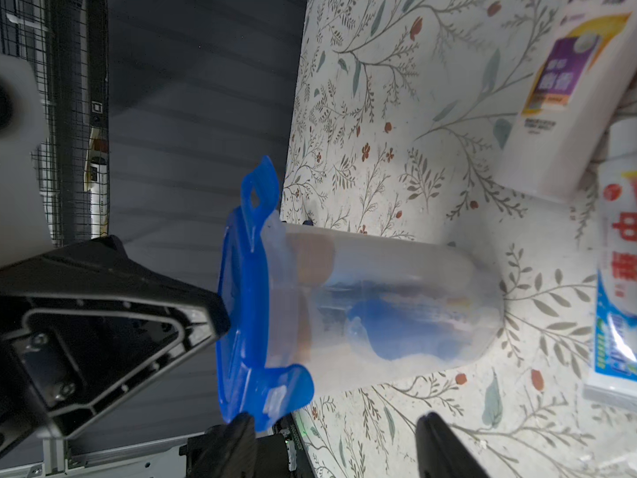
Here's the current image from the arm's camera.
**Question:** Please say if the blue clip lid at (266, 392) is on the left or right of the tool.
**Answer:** left

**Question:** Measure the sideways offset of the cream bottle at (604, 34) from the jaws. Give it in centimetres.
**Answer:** right: 10.2cm

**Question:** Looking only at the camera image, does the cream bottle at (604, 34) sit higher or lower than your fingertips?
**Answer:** higher

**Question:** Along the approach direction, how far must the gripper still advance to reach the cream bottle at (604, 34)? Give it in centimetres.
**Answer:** 7.7cm

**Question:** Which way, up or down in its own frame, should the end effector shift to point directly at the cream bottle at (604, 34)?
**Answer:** up

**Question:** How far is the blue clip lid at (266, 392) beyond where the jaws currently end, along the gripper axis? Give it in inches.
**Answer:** 0.4in

